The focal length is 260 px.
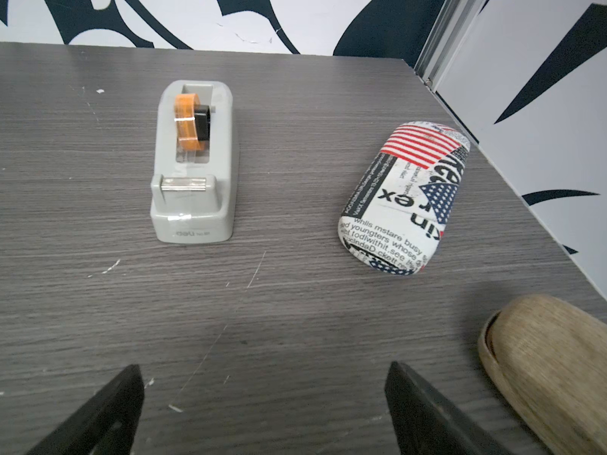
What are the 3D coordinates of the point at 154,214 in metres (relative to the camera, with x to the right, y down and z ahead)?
(-0.093, -0.007, 0.149)

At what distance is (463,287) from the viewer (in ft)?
0.617

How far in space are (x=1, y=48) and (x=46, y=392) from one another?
44.3cm

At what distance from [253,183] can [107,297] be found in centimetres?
12.6

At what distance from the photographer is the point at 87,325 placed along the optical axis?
127 millimetres

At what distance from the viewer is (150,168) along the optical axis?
20.2 centimetres

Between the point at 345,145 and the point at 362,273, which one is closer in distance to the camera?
the point at 362,273

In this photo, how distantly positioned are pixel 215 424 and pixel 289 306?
66mm

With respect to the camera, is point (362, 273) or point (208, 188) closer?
point (208, 188)

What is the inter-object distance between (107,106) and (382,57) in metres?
0.400

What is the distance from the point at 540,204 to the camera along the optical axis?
32.1 cm

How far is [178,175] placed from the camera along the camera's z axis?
160mm

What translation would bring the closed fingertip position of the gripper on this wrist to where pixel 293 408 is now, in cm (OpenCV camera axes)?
(0.6, 3.2, 3.2)

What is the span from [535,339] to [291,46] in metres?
0.414

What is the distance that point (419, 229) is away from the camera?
0.168 m

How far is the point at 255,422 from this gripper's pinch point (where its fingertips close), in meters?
0.045

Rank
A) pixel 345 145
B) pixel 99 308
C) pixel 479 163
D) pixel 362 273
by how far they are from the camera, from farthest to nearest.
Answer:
pixel 479 163, pixel 345 145, pixel 362 273, pixel 99 308

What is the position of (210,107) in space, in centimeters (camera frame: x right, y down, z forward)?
(-6.9, -8.2, 18.0)

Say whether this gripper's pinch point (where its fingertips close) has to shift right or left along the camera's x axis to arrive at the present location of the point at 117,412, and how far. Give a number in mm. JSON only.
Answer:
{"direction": "left", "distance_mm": 46}

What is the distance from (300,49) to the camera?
39.1 cm

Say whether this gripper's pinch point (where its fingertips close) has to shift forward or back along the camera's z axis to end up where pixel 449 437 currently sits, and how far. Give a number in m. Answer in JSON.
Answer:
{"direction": "back", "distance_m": 0.023}

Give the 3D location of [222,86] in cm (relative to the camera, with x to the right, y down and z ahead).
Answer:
(-6.5, -10.3, 19.4)

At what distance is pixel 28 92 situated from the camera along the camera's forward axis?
24.0cm

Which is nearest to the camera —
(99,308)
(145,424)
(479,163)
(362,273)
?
(145,424)

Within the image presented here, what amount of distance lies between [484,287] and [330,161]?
14.7 centimetres

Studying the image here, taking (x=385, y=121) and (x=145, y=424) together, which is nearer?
(x=145, y=424)

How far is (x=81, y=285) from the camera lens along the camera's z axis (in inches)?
5.43
